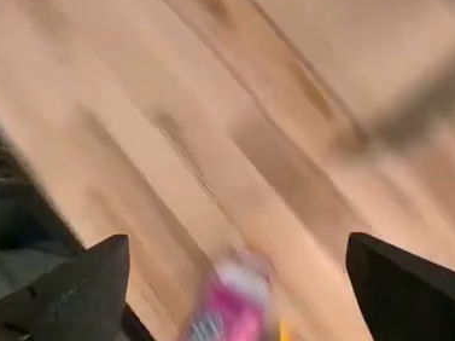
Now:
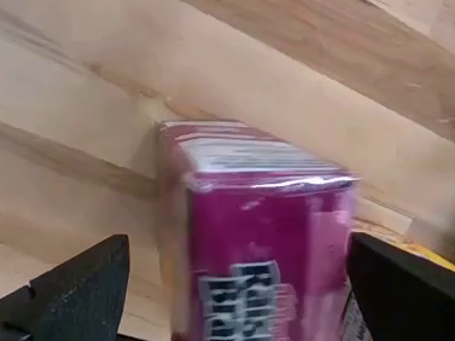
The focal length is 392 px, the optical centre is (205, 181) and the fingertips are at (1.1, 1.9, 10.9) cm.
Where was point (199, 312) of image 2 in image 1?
[189, 321]
